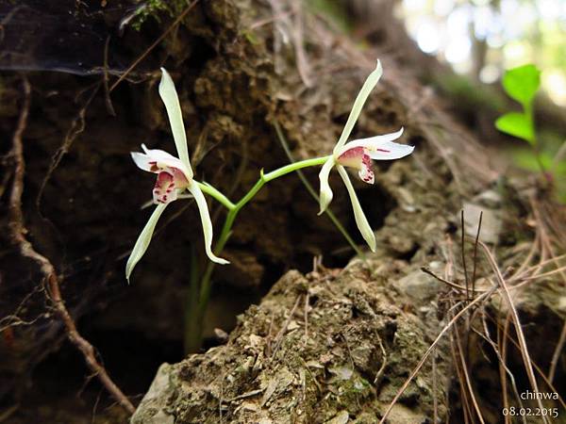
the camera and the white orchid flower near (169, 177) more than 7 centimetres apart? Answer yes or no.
Yes
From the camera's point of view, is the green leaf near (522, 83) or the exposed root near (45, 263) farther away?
green leaf
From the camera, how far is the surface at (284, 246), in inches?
7.4
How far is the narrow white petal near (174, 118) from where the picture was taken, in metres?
0.125
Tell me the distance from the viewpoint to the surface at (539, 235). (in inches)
6.6
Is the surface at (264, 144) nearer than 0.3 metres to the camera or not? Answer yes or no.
Yes
